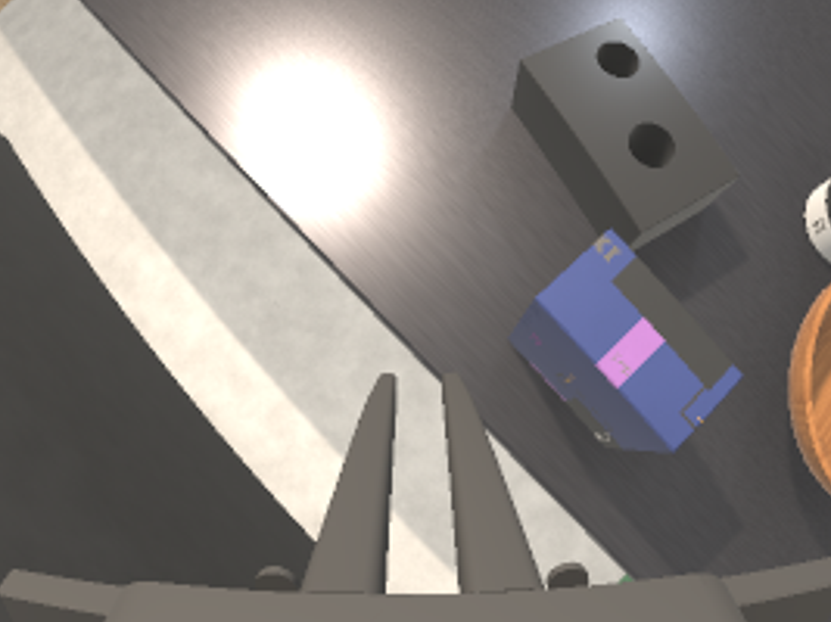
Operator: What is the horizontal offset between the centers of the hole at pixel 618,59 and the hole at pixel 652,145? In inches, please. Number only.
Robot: 2.0
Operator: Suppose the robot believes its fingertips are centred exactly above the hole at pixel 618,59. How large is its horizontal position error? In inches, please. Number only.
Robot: 7.8
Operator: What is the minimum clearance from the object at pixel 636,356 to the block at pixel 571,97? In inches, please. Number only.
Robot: 1.2
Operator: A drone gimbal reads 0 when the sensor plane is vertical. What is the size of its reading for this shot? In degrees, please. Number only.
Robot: 79
